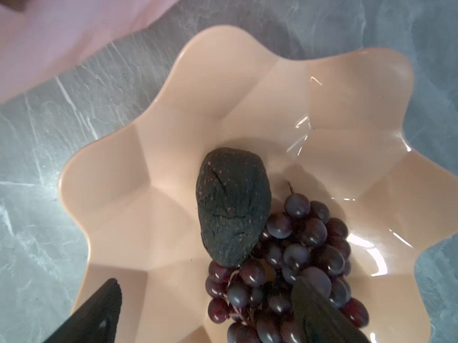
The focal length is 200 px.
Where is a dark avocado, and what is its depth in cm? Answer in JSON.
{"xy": [230, 205], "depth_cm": 12.5}
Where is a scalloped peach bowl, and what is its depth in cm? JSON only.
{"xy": [333, 108], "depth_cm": 13.0}
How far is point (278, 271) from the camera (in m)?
0.151
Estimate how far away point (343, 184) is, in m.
0.161
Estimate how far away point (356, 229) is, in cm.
16.5
